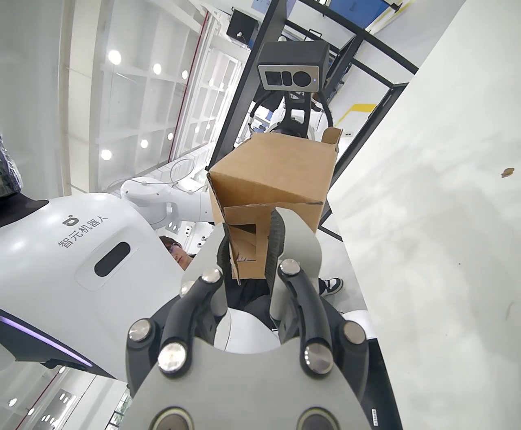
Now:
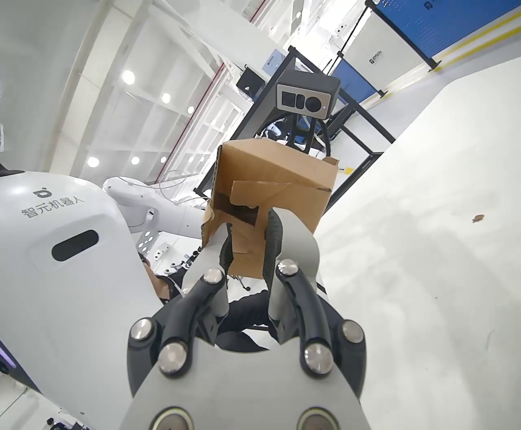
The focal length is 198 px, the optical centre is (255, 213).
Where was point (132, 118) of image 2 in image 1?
[130, 100]
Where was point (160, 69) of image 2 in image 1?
[143, 38]
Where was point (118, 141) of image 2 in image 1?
[124, 128]
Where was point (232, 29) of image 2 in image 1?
out of view
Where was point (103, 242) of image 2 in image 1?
[134, 250]
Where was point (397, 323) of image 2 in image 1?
[419, 290]
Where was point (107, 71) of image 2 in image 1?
[92, 57]
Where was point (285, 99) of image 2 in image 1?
[270, 78]
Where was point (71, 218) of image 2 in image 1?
[101, 237]
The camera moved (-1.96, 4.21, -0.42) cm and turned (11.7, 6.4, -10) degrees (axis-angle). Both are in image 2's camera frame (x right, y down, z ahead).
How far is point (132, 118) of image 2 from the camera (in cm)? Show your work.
Match in image 1: (130, 100)
Lens distortion: too large to triangulate
Depth: about 351.2 cm
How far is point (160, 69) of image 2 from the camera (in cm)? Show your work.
Match in image 1: (143, 38)
Lens distortion: too large to triangulate
Depth: about 339.4 cm
